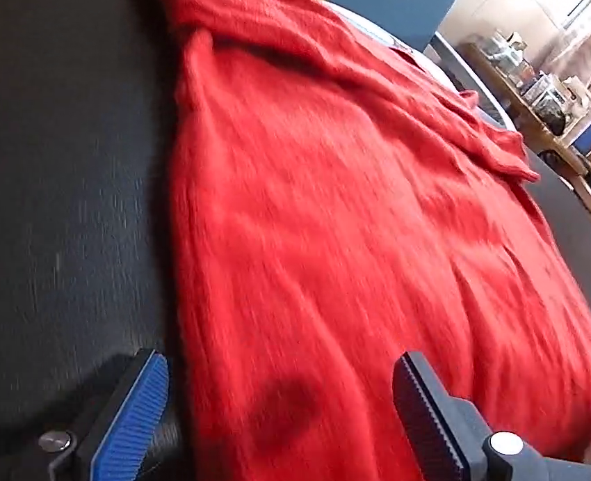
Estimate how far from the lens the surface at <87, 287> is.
13.1 centimeters

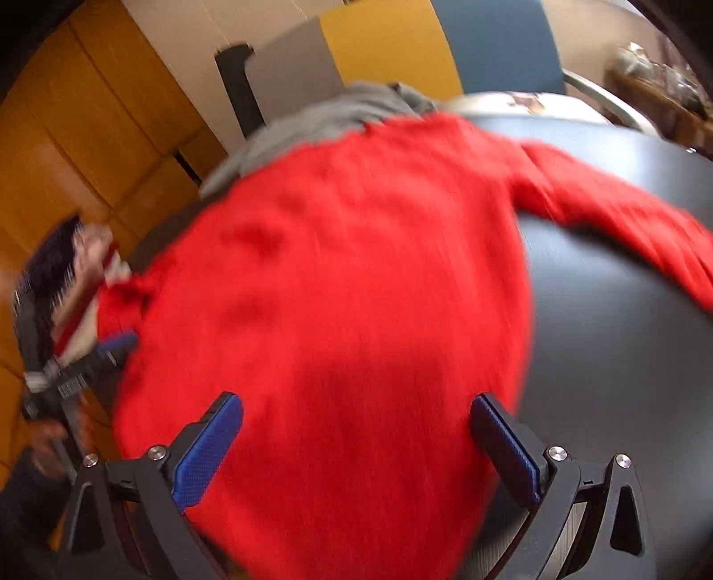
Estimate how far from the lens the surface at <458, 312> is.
14.7 centimeters

